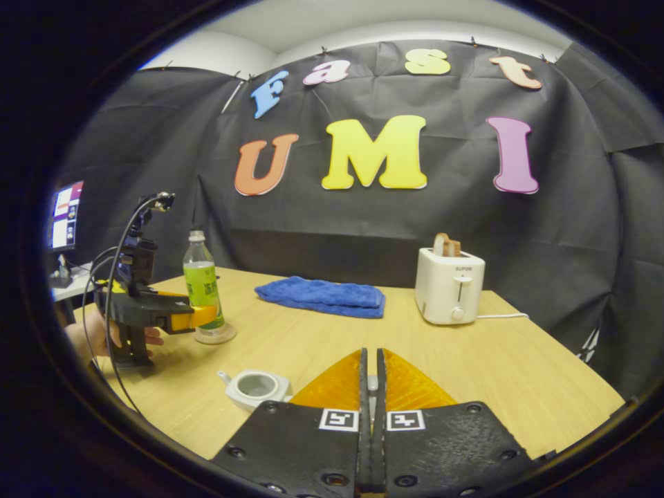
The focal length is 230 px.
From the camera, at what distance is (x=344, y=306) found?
0.529m

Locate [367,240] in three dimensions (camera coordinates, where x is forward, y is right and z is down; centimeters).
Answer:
(69.2, 11.2, -3.1)

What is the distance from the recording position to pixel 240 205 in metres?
0.894

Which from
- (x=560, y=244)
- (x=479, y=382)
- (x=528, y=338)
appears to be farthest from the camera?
(x=560, y=244)

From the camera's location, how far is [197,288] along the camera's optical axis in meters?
0.328

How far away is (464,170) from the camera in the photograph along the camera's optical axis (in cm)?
53.5

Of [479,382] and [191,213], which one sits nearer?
[479,382]

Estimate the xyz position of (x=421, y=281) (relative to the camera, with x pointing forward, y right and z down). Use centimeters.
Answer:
(52.3, 22.7, 9.4)

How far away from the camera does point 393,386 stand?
8.6cm

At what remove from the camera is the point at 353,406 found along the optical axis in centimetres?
7.2

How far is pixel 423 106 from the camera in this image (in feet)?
1.876

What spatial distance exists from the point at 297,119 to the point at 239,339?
92.8 centimetres

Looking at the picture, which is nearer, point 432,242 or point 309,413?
point 309,413

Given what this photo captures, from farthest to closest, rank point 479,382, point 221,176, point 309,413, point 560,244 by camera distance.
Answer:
point 221,176 → point 560,244 → point 479,382 → point 309,413

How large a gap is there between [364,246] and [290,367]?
49.2 cm

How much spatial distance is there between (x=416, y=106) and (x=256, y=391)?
92.7cm

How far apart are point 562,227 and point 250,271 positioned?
119.4 centimetres

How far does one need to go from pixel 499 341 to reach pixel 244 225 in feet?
3.167

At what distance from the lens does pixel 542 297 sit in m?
0.447

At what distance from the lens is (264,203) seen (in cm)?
84.6

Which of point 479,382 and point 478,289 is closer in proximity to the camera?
point 479,382

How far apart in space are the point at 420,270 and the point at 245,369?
48.8 cm

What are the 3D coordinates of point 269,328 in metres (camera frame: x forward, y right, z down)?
(0.425, -0.139, 0.185)
